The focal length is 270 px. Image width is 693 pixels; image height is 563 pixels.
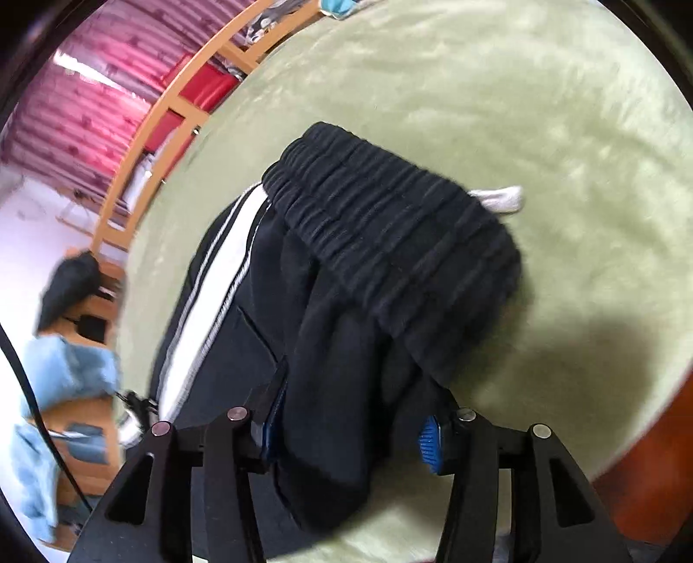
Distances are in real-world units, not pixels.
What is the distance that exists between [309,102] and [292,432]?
389 millimetres

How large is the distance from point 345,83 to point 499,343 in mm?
342

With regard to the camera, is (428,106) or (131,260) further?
(131,260)

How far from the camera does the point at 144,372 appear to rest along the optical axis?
39.1 cm

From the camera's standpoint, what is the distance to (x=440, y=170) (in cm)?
14.5

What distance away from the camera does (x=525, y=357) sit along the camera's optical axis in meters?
0.093

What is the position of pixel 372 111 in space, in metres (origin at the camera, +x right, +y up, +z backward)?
(0.019, 0.173, -0.208)

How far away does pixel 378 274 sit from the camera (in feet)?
0.287

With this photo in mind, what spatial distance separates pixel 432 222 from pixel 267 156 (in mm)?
303

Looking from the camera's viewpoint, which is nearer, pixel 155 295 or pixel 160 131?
pixel 155 295

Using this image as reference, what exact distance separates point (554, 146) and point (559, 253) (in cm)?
7.2

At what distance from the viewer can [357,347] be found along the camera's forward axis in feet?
0.296

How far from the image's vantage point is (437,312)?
0.269 ft

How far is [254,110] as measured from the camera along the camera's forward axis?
454mm

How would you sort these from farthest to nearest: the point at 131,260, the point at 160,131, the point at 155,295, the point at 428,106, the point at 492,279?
the point at 160,131
the point at 131,260
the point at 155,295
the point at 428,106
the point at 492,279

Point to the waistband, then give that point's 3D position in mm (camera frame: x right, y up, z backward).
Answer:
(390, 217), at (14, 28, -92)

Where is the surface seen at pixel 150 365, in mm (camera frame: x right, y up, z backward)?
(-369, -127, -375)

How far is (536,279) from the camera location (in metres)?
0.099
